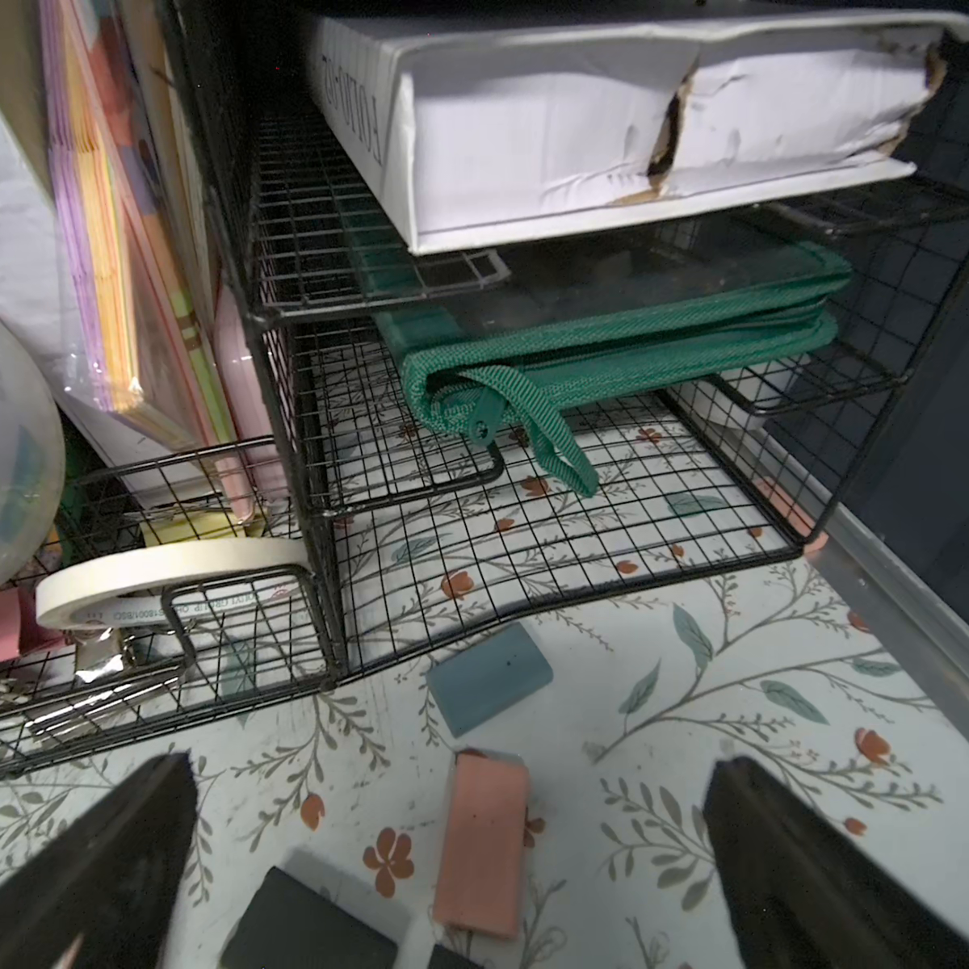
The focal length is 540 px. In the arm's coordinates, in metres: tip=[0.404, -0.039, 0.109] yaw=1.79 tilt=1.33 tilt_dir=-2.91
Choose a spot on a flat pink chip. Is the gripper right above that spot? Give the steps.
Flat pink chip: pixel (480, 839)
Going straight down, the gripper lands at: (468, 929)
Offset right in the image ≈ 0.005 m
Offset up in the image ≈ 0.020 m
Image right, in the arm's axes = (cos(yaw), sin(yaw)) = (cos(1.79), sin(1.79)) = (-0.217, 0.976)
Image up, in the arm's axes = (-sin(yaw), cos(yaw)) = (-0.976, -0.217)
Move = offset right * image right + offset up * image up = 0.005 * (-0.217, 0.976) + 0.020 * (-0.976, -0.217) = (-0.021, 0.001) m
Goal = tip + move = (0.404, -0.039) + (-0.021, 0.001) = (0.383, -0.038) m
Length of the move = sqrt((-0.021)^2 + 0.001^2) = 0.021 m
Lined up (within 0.02 m)? 0.021 >= 0.02, so no
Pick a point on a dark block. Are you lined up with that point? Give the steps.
Dark block: pixel (301, 921)
Going straight down, the gripper lands at: (468, 929)
Offset right in the image ≈ -0.048 m
Offset up in the image ≈ 0.001 m
Image right, in the arm's axes = (cos(yaw), sin(yaw)) = (cos(1.79), sin(1.79)) = (-0.217, 0.976)
Image up, in the arm's axes = (-sin(yaw), cos(yaw)) = (-0.976, -0.217)
Move = offset right * image right + offset up * image up = -0.048 * (-0.217, 0.976) + 0.001 * (-0.976, -0.217) = (0.009, -0.047) m
Goal = tip + move = (0.404, -0.039) + (0.009, -0.047) = (0.413, -0.086) m
Length of the move = sqrt(0.009^2 + (-0.047)^2) = 0.048 m
Lined up (within 0.02 m)? 0.048 >= 0.02, so no
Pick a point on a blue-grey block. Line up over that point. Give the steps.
Blue-grey block: pixel (489, 679)
Going straight down, the gripper lands at: (468, 929)
Offset right in the image ≈ 0.009 m
Offset up in the image ≈ 0.072 m
Image right, in the arm's axes = (cos(yaw), sin(yaw)) = (cos(1.79), sin(1.79)) = (-0.217, 0.976)
Image up, in the arm's axes = (-sin(yaw), cos(yaw)) = (-0.976, -0.217)
Move = offset right * image right + offset up * image up = 0.009 * (-0.217, 0.976) + 0.072 * (-0.976, -0.217) = (-0.072, -0.007) m
Goal = tip + move = (0.404, -0.039) + (-0.072, -0.007) = (0.332, -0.046) m
Length of the move = sqrt((-0.072)^2 + (-0.007)^2) = 0.072 m
Lined up already (within 0.02 m)? 0.072 >= 0.02, so no
